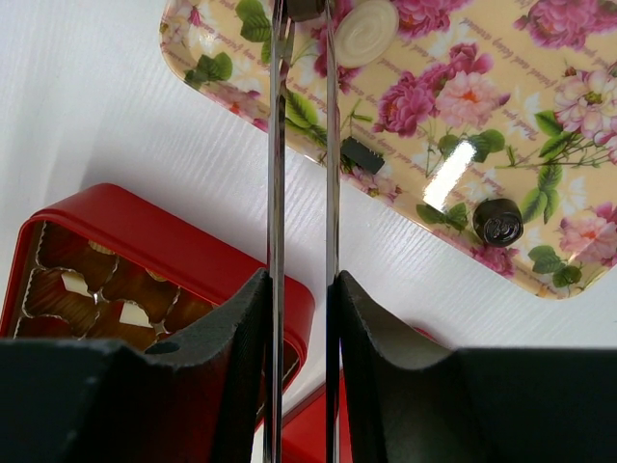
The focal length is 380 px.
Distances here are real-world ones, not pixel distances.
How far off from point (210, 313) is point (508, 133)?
0.195m

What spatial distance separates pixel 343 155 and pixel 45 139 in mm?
198

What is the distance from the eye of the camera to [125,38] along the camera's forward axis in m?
0.217

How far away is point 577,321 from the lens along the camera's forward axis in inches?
10.23

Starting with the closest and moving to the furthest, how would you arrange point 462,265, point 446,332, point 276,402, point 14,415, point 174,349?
1. point 14,415
2. point 174,349
3. point 276,402
4. point 462,265
5. point 446,332

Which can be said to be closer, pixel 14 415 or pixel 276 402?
pixel 14 415

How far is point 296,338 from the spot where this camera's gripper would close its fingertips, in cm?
8.8

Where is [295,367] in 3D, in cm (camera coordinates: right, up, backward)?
(-0.9, -8.4, -23.3)

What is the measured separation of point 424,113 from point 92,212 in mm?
201

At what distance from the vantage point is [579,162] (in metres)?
0.215

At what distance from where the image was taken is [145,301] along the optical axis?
0.247m

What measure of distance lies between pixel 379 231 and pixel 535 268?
105mm

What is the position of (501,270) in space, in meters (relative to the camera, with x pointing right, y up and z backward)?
(0.119, -0.025, -0.233)

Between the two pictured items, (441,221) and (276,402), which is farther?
(441,221)

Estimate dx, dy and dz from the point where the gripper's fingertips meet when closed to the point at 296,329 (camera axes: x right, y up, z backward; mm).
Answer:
(-5, -41, -78)

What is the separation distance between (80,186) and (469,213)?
261 mm

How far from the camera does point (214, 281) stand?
22.5 cm

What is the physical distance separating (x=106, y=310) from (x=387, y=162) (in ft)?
0.689

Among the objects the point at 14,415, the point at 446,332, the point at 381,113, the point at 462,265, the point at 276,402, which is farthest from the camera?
the point at 446,332

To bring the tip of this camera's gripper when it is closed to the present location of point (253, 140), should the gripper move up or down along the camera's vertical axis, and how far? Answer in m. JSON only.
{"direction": "up", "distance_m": 0.074}

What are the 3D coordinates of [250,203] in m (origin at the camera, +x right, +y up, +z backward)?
(-0.040, 0.019, -0.251)

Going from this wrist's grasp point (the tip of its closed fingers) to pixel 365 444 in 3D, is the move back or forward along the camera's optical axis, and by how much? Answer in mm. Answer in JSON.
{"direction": "back", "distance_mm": 77}

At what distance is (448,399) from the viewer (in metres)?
0.034

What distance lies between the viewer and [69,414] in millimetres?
30

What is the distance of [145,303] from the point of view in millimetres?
246

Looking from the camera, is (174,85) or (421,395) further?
(174,85)

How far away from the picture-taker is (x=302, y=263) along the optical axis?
265mm
